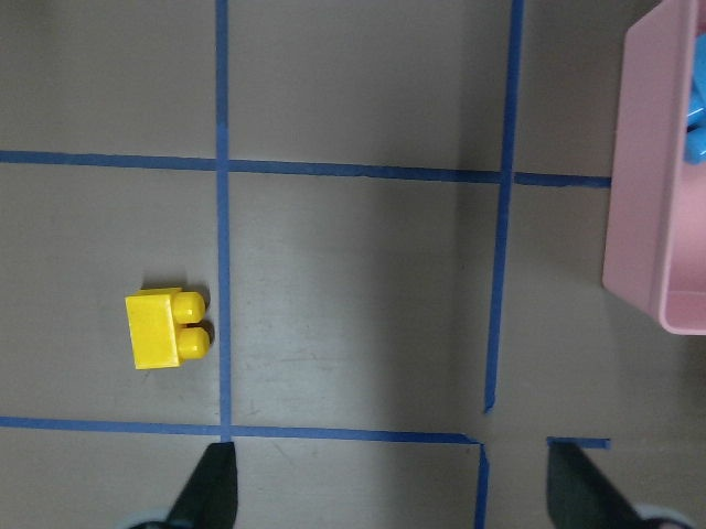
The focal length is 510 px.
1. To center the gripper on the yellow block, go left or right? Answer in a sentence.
I'm going with left.
